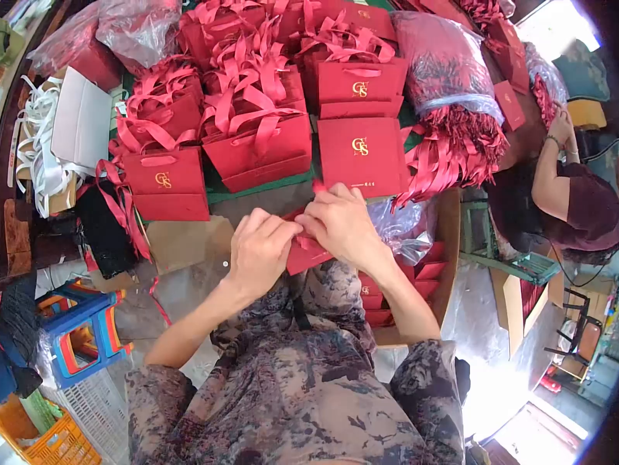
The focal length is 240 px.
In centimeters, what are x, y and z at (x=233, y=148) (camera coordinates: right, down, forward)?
(-9.9, -11.2, 29.2)

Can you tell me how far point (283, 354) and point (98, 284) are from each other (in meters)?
0.45

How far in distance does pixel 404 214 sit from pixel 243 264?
58.7 cm

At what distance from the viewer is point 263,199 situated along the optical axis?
1.354ft

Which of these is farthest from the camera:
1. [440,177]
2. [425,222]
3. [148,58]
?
[425,222]

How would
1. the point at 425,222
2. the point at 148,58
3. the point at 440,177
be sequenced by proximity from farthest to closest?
the point at 425,222 > the point at 440,177 > the point at 148,58

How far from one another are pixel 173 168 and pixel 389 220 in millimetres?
628

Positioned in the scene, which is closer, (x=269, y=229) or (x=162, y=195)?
(x=269, y=229)

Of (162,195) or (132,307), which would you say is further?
(132,307)

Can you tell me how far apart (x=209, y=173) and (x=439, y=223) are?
2.917 feet

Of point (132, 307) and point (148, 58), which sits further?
point (132, 307)

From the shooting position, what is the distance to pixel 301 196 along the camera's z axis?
443mm

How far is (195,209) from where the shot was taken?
37.1cm

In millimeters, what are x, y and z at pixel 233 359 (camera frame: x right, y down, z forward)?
(-122, 215, 346)

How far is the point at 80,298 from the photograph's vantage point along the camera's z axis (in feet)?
2.04

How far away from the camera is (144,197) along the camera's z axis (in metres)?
0.35

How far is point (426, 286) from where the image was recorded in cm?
84.2

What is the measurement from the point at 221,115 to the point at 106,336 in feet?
3.29

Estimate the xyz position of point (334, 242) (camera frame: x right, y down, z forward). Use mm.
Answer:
(31, 13, 301)

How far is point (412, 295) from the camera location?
12.50 inches

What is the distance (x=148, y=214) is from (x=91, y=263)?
21.4 centimetres

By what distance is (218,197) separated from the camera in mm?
392

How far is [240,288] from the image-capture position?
29.0 cm
